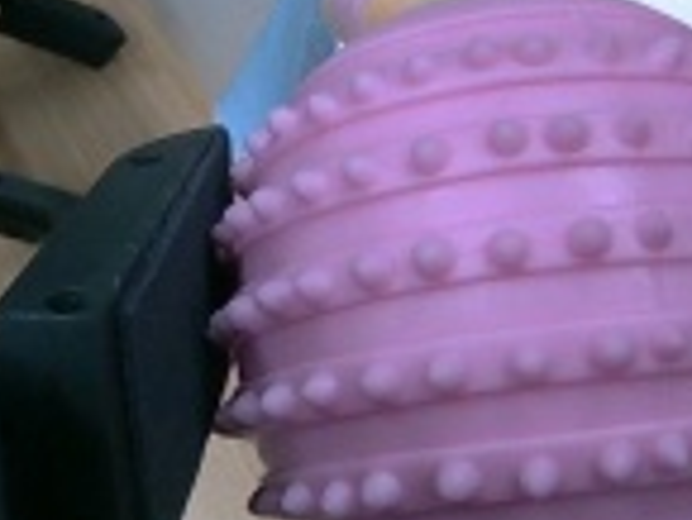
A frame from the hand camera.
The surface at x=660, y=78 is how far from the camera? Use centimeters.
7.8 cm
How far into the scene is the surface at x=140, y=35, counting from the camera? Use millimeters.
392 mm
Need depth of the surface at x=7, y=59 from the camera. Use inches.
15.4 in
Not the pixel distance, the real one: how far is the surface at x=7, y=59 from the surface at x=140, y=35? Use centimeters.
4.9 cm
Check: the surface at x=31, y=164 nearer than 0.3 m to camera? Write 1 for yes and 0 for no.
0
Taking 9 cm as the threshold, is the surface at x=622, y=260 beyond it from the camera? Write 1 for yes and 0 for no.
0
